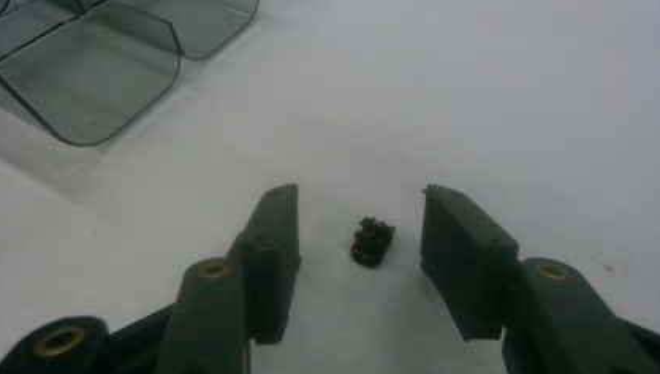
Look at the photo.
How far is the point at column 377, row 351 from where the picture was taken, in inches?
3.9 inches
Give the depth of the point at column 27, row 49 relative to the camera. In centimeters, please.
16.6 centimeters
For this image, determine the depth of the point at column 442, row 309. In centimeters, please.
10.5 centimeters
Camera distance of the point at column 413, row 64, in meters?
0.168 meters
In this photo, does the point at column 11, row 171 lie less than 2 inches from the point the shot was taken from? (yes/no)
no
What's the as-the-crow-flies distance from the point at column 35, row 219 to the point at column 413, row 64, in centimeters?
16.8 centimeters
